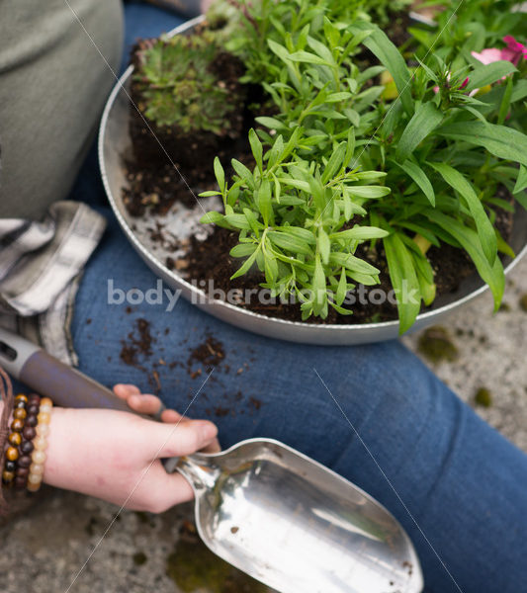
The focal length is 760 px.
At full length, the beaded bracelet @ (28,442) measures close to 6.6 cm.
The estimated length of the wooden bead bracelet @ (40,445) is 6.5 cm.
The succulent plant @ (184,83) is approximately 8.6 cm in width.
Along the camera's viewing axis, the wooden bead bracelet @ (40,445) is 52.0 cm out.
